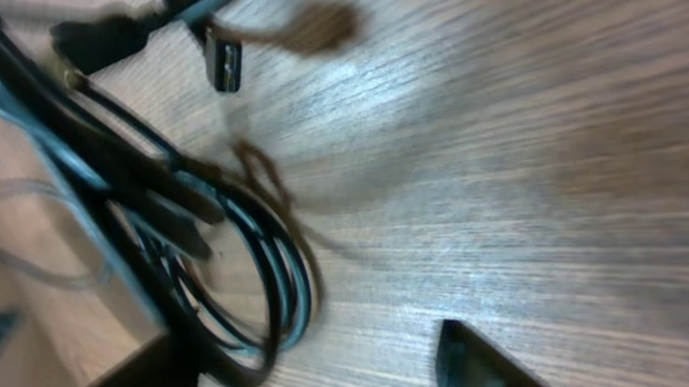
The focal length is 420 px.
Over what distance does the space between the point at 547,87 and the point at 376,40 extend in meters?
0.046

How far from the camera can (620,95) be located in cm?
8.8

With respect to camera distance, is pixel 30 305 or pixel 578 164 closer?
pixel 578 164

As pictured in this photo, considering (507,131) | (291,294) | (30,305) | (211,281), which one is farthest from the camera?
(30,305)

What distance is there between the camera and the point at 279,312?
7.66 inches

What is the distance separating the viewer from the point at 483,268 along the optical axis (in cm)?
12.6

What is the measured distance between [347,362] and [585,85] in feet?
0.492

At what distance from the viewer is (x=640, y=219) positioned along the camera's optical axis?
96 millimetres

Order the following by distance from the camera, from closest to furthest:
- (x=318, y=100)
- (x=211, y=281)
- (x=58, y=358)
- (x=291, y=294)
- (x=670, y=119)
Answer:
1. (x=670, y=119)
2. (x=318, y=100)
3. (x=291, y=294)
4. (x=211, y=281)
5. (x=58, y=358)

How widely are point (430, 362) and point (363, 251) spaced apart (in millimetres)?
48

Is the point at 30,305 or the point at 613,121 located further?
the point at 30,305

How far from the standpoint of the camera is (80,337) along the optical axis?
1.882 ft

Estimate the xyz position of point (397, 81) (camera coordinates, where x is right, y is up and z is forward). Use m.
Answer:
(0.015, 0.032, 0.117)

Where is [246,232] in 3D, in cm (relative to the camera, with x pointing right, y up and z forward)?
(-4.4, -1.7, 18.4)

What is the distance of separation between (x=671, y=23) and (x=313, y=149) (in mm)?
101

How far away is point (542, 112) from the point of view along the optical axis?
9.9cm

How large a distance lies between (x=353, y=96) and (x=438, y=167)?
0.034 m

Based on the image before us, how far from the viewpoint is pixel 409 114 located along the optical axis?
0.119 m

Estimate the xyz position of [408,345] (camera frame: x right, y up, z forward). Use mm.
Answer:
(24, -58, 161)

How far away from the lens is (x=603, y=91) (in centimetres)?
9.0

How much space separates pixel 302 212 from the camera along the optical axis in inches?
6.53
